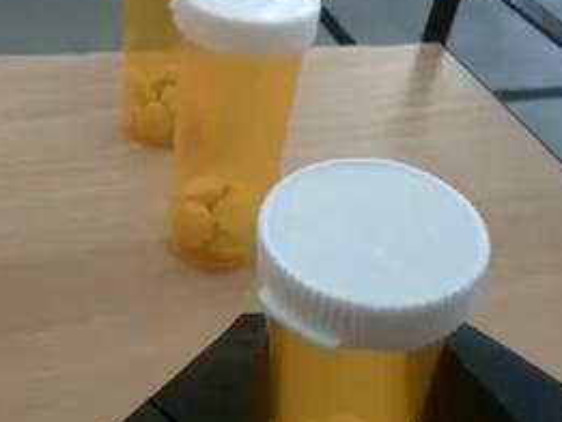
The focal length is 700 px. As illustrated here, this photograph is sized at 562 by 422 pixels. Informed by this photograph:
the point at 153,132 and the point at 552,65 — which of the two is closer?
the point at 153,132

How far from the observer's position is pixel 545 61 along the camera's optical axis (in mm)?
2572

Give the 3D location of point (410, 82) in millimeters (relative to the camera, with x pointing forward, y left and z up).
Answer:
(240, -44, 44)

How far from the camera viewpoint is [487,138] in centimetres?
22.1

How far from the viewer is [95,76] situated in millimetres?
208

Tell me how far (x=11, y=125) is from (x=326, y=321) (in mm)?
136

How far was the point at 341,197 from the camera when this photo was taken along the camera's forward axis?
8.6cm

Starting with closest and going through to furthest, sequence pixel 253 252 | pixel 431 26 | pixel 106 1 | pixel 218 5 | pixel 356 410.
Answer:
pixel 356 410 < pixel 218 5 < pixel 253 252 < pixel 431 26 < pixel 106 1

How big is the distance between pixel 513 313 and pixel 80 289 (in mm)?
98

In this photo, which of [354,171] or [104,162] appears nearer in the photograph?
[354,171]

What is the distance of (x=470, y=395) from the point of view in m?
0.08

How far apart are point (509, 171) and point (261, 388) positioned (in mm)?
147

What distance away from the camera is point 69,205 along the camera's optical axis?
165 millimetres

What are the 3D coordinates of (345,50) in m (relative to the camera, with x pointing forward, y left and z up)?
(0.250, -0.023, 0.057)

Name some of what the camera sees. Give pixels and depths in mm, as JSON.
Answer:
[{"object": "yellow bottle", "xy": [358, 367], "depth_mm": 81}]

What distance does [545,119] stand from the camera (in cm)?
224.9

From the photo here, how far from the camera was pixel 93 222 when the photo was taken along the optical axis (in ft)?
0.53
